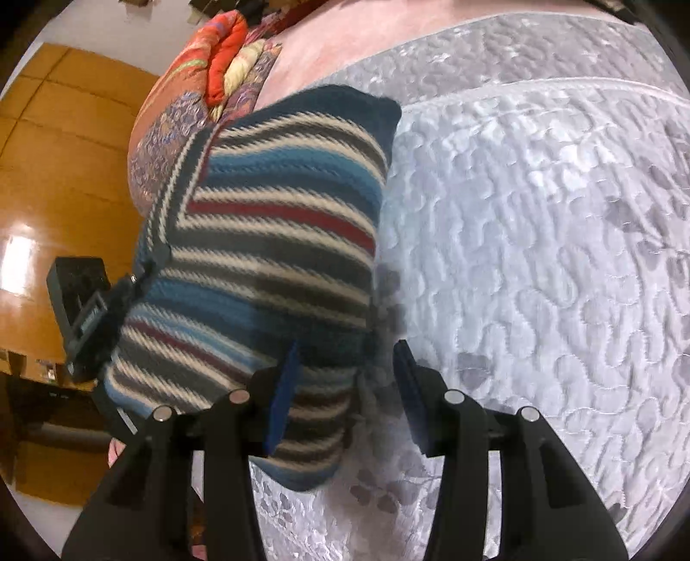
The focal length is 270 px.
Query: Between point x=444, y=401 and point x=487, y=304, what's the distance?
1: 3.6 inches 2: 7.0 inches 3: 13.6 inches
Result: 1: 3.6 inches
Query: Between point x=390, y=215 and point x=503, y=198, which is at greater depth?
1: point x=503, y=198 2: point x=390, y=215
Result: 2: point x=390, y=215
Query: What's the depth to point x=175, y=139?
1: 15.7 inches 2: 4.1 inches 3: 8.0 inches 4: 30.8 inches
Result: 1: 15.7 inches
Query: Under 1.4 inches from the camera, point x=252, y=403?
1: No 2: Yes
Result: 1: No
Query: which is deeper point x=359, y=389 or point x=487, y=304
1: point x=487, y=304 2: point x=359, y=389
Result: 2: point x=359, y=389
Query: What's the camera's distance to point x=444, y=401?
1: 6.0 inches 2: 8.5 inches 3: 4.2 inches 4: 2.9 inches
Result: 4: 2.9 inches
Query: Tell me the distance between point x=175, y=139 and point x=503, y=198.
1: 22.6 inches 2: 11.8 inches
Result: 1: 22.6 inches
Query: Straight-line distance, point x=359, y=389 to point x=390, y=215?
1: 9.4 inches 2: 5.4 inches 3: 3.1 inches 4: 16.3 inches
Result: 2: 5.4 inches
